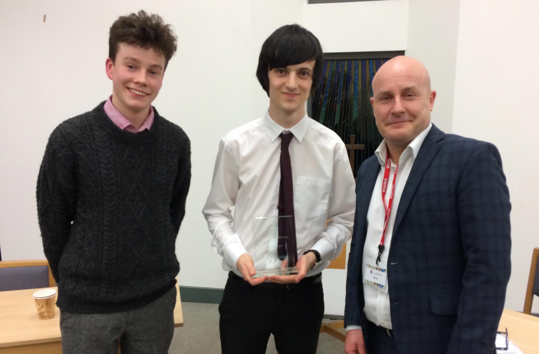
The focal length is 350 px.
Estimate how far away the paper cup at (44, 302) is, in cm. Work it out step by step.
Opposite edges: (44, 288), (44, 319)
Physical size ~ 14.3 cm
Size in the image = 319 - 288 = 31 px
Distance from the camera = focal length * physical size / size in the image = 350 * 14.3 / 31 = 161.5 cm
